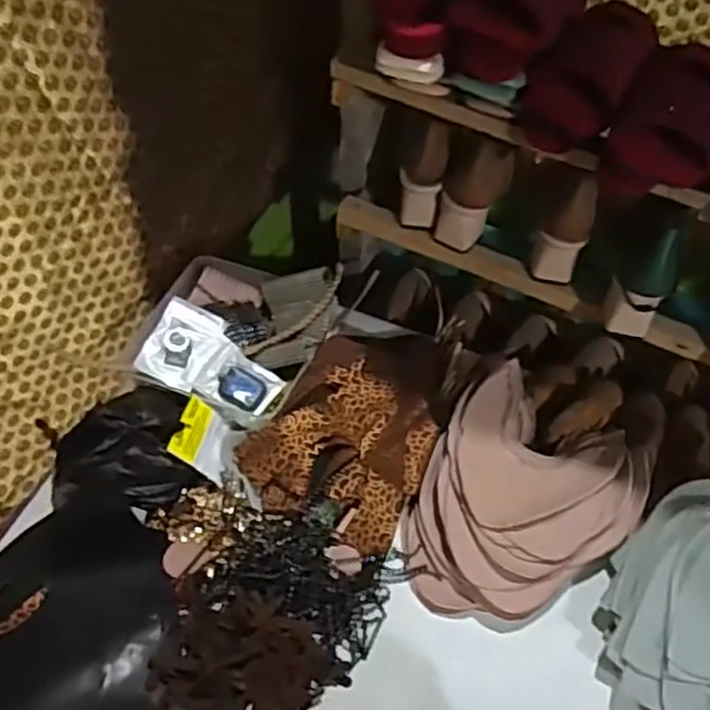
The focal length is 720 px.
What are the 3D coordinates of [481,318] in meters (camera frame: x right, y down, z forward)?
(0.179, -0.051, 1.014)

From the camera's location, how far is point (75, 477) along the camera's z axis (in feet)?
2.39

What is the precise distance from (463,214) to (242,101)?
0.36m

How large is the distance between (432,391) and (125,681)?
42.3cm

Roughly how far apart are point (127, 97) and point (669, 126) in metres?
0.55

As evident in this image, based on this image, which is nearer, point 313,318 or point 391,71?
point 391,71

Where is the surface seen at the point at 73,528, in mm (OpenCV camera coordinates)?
(-283, 174, 721)

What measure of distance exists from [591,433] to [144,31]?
652 millimetres

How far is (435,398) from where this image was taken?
824 millimetres

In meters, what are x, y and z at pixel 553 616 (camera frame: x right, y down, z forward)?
(0.198, 0.262, 0.716)

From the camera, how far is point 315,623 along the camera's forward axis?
2.255ft

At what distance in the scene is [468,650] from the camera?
2.292ft

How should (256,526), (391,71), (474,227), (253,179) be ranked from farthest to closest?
(253,179) > (474,227) > (256,526) > (391,71)

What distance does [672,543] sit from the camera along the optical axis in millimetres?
700

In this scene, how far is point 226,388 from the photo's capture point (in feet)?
2.67

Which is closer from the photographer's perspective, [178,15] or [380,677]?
[380,677]

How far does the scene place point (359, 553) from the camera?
2.384 ft

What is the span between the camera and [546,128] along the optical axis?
25.53 inches

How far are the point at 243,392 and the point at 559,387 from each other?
36.4 cm

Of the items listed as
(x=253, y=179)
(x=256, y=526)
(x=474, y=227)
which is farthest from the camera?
(x=253, y=179)

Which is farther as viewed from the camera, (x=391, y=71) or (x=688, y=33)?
(x=688, y=33)

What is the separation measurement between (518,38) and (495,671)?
57.7 cm

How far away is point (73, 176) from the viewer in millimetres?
755
